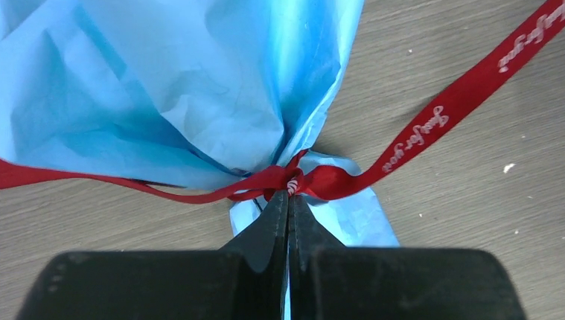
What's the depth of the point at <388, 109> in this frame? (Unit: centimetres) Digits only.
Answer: 23.8
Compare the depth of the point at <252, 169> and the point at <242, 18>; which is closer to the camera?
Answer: point at <242, 18>
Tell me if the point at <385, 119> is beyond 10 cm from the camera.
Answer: Yes.
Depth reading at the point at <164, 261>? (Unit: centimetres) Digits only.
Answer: 3.4
